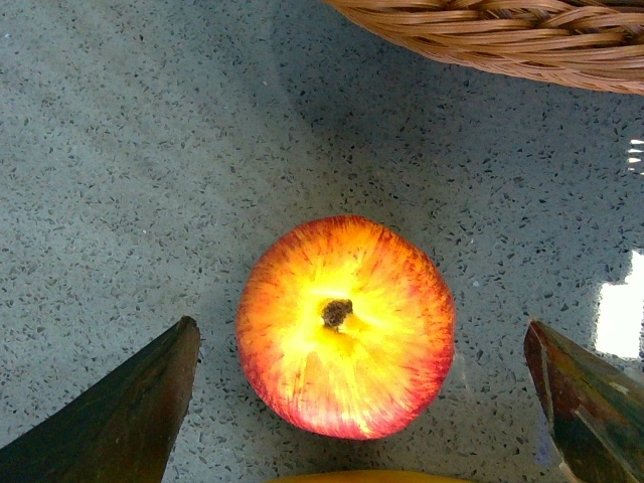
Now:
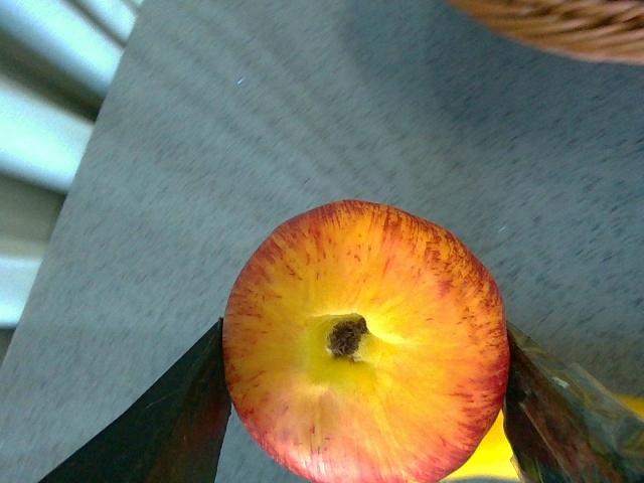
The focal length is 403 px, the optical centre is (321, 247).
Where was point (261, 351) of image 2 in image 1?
moved
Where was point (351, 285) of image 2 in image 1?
moved
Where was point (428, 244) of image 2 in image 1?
moved
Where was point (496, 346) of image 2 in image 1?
on the gripper
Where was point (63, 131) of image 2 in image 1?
out of view
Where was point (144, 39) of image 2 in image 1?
out of view
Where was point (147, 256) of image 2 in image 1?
out of view
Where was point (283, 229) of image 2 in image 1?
moved
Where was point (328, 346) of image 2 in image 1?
moved
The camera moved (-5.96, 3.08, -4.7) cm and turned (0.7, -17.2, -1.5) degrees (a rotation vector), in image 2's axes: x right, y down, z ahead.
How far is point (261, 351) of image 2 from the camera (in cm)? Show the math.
In image 1: it moved, so can't triangulate
Estimated depth ~ 8.0 cm
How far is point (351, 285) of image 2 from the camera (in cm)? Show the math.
In image 1: it moved, so can't triangulate
Estimated depth ~ 7.8 cm
